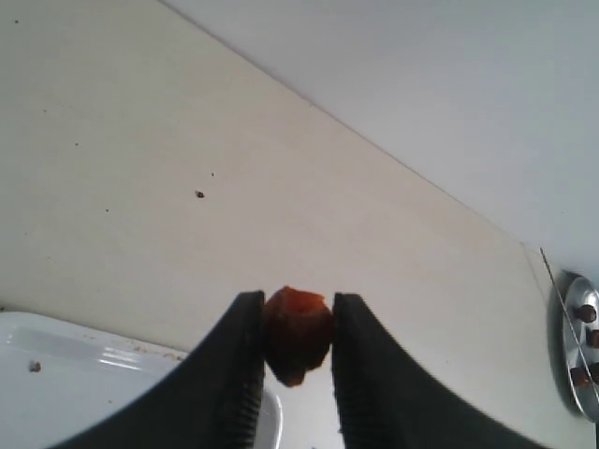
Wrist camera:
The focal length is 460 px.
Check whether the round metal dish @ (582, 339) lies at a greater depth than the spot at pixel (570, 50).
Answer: Yes
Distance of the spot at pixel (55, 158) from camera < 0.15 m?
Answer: No
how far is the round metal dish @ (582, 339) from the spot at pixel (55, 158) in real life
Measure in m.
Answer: The estimated distance from the round metal dish @ (582, 339) to the spot at pixel (55, 158) is 0.743 m.
